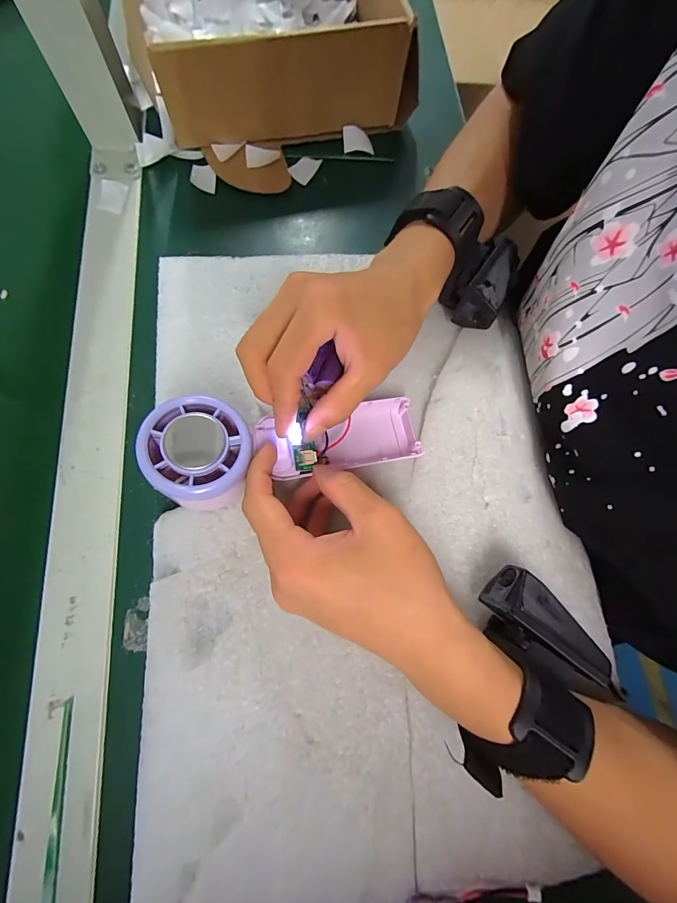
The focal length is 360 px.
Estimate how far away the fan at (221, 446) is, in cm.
21.7
